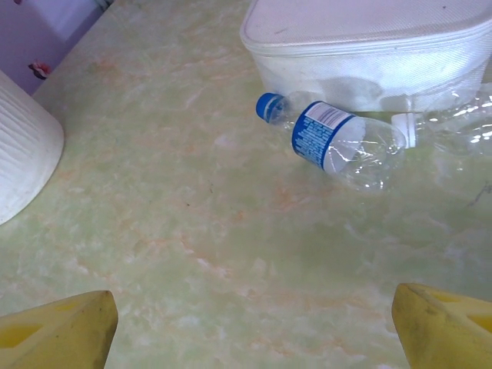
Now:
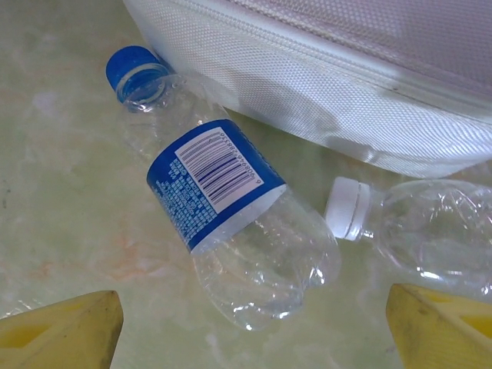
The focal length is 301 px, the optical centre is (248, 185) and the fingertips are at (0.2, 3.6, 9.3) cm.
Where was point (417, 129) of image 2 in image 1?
[419, 67]
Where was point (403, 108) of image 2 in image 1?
[406, 58]
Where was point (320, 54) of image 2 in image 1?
[357, 48]
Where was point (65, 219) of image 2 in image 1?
[245, 189]
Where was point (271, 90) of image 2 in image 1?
[341, 82]
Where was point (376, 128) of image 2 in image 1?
[401, 79]
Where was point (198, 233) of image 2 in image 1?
[326, 143]
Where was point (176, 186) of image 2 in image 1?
[309, 128]
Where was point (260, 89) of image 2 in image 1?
[335, 85]
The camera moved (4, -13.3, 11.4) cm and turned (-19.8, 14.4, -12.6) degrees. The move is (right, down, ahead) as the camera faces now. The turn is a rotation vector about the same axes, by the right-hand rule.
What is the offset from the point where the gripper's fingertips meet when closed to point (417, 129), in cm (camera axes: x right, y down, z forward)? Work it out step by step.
Same point in image 1: (419, 67)
Lens distortion: small
Without the rotation = (419, 67) rotated by (19.8, -14.4, 12.6) degrees = (385, -13)
Parallax in y = -13 - 129 = -142 px
Pixels from centre = -13 - 185 = -198 px
Depth = (focal length * move down - pixels from centre * move ahead) / parallax = (301 * (-13.3) - (-198) * 11.4) / (-142) = (-4003.3 - (-2257.2)) / (-142) = -1746.1 / (-142) = 12.3 cm
Right of the camera = (x - centre x) * depth / focal length = (417 - 248) * 12.3 / 301 = 6.9 cm
Down from the camera = (y - centre y) * depth / focal length = (129 - 185) * 12.3 / 301 = -2.3 cm
From the fingertips = (right, down, depth) - fingertips = (6.9, -2.3, 12.3) - (0.2, 3.6, 9.3) = (6.7, -5.9, 3.0) cm
Would closing now pinch that exact spot? no
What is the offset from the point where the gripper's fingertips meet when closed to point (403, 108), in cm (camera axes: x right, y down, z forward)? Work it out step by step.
Same point in image 1: (406, 58)
Lens distortion: small
Without the rotation = (406, 58) rotated by (19.8, -14.4, 12.6) degrees = (377, -28)
Parallax in y = -28 - 108 = -136 px
Pixels from centre = -28 - 185 = -213 px
Depth = (focal length * move down - pixels from centre * move ahead) / parallax = (301 * (-13.3) - (-213) * 11.4) / (-136) = (-4003.3 - (-2428.2)) / (-136) = -1575.1 / (-136) = 11.6 cm
Right of the camera = (x - centre x) * depth / focal length = (403 - 248) * 11.6 / 301 = 6.0 cm
Down from the camera = (y - centre y) * depth / focal length = (108 - 185) * 11.6 / 301 = -3.0 cm
From the fingertips = (right, down, depth) - fingertips = (6.0, -3.0, 11.6) - (0.2, 3.6, 9.3) = (5.8, -6.6, 2.3) cm
Would closing now pinch that exact spot? no
